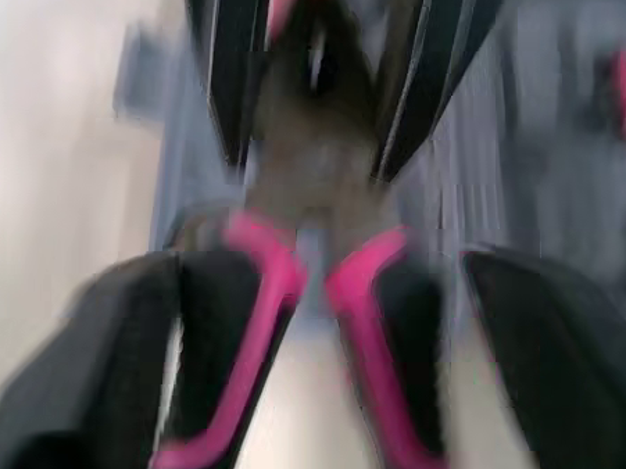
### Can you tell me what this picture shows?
It is a blurry close-up of what looks like a pair of pliers with pink and black handles, with dark gripper parts around it and a greyish object on a pale surface behind.

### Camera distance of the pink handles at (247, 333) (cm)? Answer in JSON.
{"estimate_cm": 8.5}

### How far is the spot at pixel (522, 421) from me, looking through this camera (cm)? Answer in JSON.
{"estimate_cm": 8.8}

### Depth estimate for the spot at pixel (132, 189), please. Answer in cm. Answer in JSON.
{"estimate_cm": 20.9}

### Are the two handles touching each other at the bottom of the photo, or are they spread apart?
They are spread apart.

